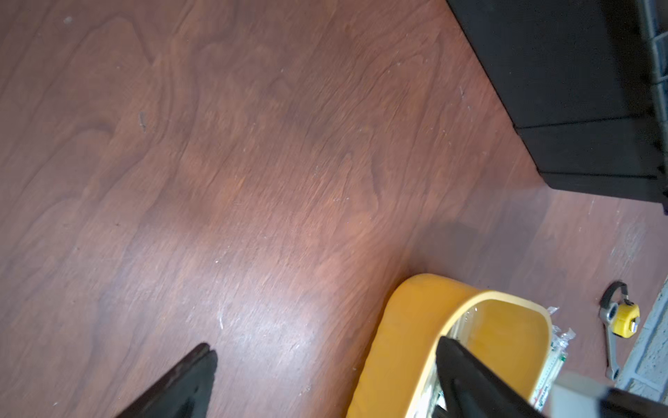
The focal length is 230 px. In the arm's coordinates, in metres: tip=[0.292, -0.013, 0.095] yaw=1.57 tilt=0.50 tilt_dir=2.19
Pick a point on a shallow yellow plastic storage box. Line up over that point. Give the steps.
Shallow yellow plastic storage box: pixel (509, 337)
Spot straight below the gripper: (284, 267)
Error right in the image ≈ 0.214 m
Error up in the image ≈ -0.093 m
Image right, in the arm's axes = (cos(yaw), sin(yaw)) = (cos(1.57), sin(1.57)) = (0.001, 1.000)
Image up, in the arm's axes = (-sin(yaw), cos(yaw)) = (-1.000, 0.001)
Move = error right × image right + error up × image up = 0.214 × (0.001, 1.000) + (-0.093) × (-1.000, 0.001) = (0.093, 0.214) m
Goal = tip + move = (0.292, -0.013) + (0.093, 0.214) = (0.385, 0.201) m
Length of the move = √(0.093² + 0.214²) = 0.233 m
Already lined up (within 0.02 m)? 0.233 ≥ 0.02, so no
